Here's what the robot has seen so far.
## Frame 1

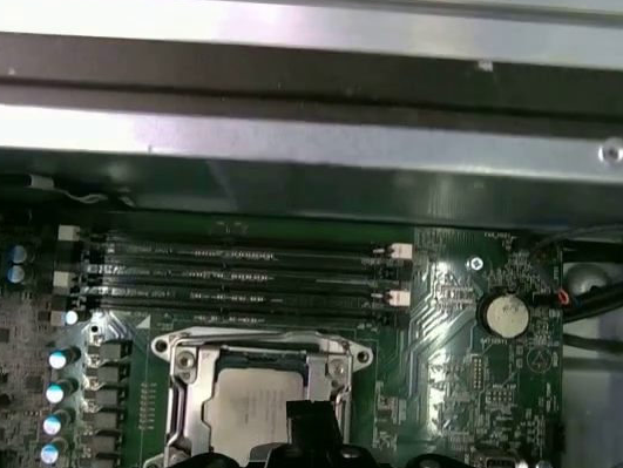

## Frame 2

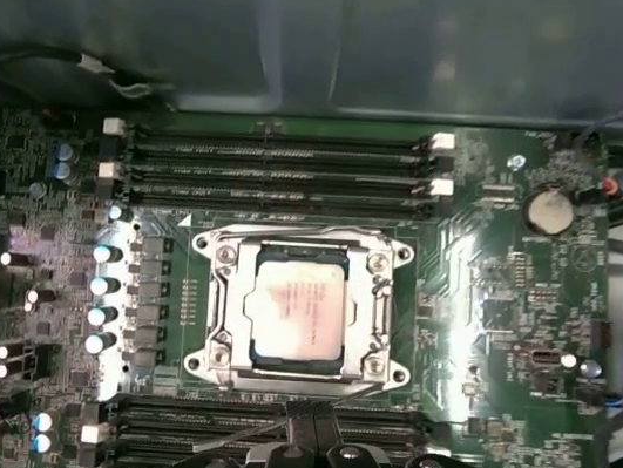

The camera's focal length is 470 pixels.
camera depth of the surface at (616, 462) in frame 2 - 22.1 cm
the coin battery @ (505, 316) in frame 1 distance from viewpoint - 22.1 cm
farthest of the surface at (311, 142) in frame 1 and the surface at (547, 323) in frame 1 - The surface at (547, 323) in frame 1
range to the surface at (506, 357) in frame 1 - 22.5 cm
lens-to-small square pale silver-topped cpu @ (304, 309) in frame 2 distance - 20.8 cm
